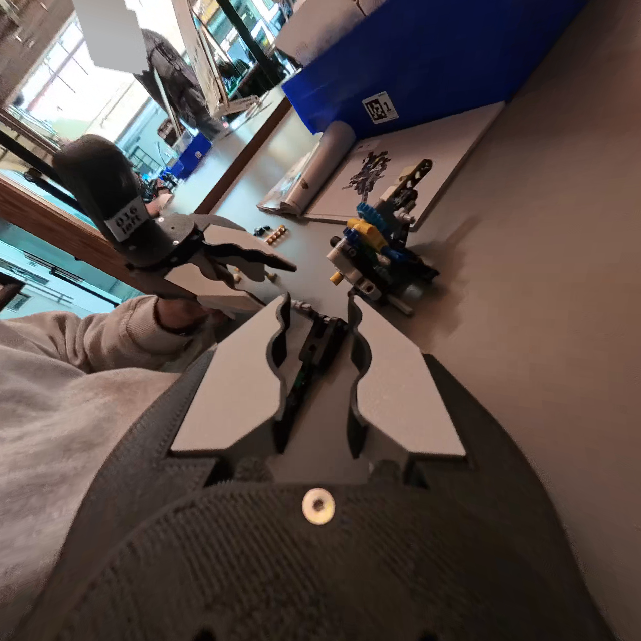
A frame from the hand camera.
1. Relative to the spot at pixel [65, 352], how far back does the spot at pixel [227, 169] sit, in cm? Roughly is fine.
about 47 centimeters
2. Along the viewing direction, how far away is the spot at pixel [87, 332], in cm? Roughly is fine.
about 35 centimeters
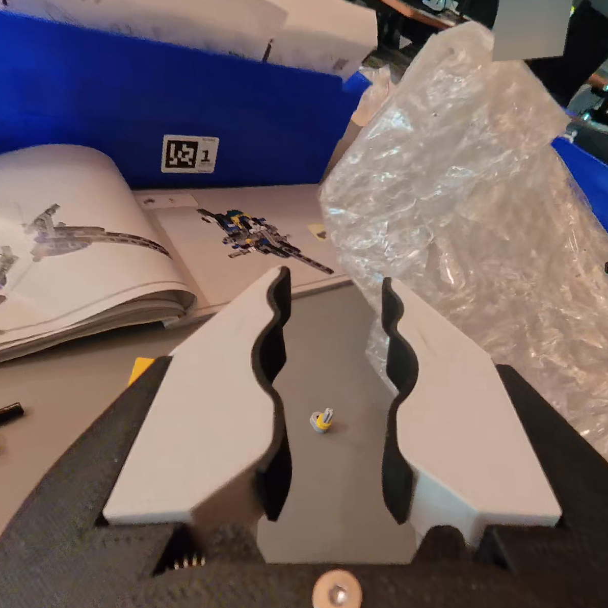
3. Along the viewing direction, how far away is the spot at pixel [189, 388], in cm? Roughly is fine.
about 9 centimeters
